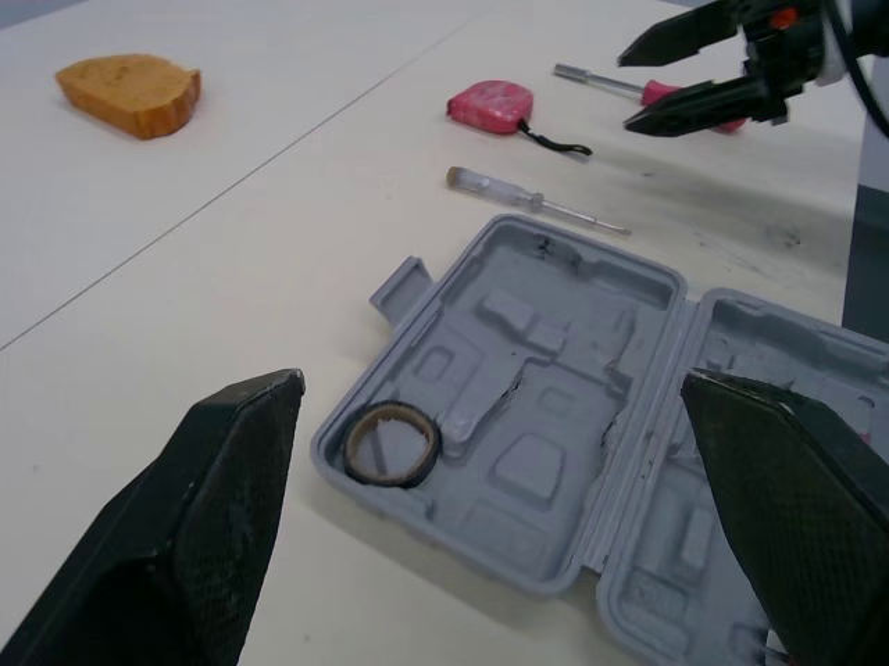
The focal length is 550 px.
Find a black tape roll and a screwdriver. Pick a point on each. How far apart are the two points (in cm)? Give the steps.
Black tape roll: pixel (366, 419), depth ≈ 24.4 cm
Screwdriver: pixel (461, 179), depth ≈ 38.2 cm
Gap in the image plane ≈ 15.3 cm
Depth gap = 38.2 - 24.4 = 13.8 cm
Distance = √(gap in the image plane² + depth gap²) = √(15.3² + 13.8²) = 20.6 cm
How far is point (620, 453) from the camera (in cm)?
23.1
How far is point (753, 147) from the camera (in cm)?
42.5
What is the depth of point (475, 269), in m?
0.317
